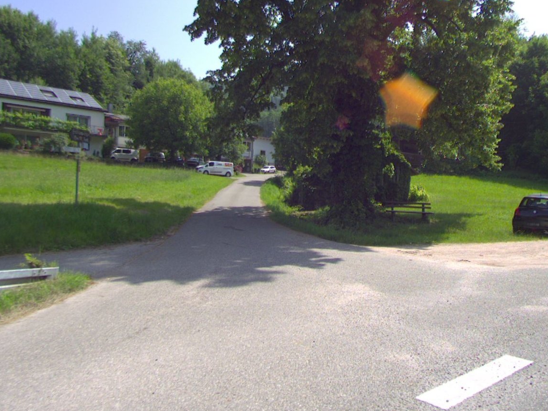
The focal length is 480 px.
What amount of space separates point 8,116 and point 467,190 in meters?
50.0

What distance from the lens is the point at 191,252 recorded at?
10.8m

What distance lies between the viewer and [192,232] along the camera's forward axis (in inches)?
573

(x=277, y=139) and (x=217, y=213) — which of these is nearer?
(x=217, y=213)

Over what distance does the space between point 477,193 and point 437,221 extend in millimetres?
16092

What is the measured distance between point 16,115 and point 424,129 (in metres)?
51.9

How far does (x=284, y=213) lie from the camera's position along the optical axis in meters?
21.3

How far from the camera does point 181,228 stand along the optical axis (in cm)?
1561

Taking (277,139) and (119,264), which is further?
(277,139)

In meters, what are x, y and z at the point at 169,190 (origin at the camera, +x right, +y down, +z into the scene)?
(-6.90, -0.96, 32.21)

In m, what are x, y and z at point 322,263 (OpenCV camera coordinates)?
(0.99, 1.12, 9.60)

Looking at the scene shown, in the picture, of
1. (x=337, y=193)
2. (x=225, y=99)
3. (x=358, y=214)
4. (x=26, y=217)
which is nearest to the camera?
(x=26, y=217)

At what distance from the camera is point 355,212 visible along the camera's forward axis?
785 inches

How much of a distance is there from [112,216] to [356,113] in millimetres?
11384

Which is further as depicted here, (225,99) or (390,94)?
(225,99)

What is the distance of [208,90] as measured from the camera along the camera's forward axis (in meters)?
22.9

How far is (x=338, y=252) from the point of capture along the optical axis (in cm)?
1118

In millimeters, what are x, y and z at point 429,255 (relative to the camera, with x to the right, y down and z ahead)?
(3714, 1144, 11172)

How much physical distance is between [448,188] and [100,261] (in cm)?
3130

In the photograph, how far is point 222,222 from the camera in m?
17.8

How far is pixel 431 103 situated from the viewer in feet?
57.5

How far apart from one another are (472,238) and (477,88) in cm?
603

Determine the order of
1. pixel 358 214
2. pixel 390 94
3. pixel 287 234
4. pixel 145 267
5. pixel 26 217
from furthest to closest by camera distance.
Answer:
pixel 358 214 → pixel 390 94 → pixel 287 234 → pixel 26 217 → pixel 145 267
